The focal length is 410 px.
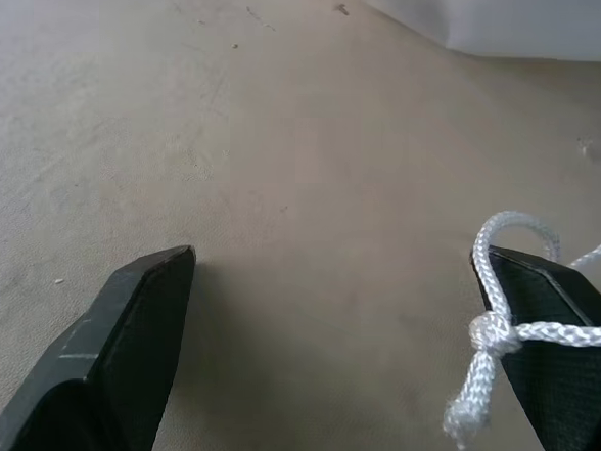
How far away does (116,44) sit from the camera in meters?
0.135

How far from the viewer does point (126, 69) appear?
0.131m

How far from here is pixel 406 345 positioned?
9.8cm

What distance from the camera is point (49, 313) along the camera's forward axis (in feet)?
0.289

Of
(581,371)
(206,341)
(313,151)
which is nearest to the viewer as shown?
(581,371)

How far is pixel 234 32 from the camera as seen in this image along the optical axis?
151 millimetres

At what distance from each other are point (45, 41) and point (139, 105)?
41 mm

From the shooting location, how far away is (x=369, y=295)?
10.4 centimetres

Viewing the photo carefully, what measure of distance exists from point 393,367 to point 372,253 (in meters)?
0.031

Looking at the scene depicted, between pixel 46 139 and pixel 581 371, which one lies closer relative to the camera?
pixel 581 371

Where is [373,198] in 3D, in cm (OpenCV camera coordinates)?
(2.2, -0.8, 12.1)

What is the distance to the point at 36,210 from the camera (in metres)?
0.101

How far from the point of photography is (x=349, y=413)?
0.088 m

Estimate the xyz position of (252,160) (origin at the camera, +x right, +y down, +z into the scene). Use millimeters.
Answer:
(-14, -19, 122)

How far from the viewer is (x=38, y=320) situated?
0.087m

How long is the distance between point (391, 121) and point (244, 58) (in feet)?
0.185

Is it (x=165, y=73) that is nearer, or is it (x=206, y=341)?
(x=206, y=341)

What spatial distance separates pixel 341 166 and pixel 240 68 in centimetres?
5.2

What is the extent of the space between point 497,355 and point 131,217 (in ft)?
0.298

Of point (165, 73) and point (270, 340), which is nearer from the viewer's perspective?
point (270, 340)

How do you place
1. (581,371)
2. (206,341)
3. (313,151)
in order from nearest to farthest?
(581,371)
(206,341)
(313,151)

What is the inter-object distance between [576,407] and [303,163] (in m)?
0.089

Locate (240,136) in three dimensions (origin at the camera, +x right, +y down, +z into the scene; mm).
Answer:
(-18, -27, 125)
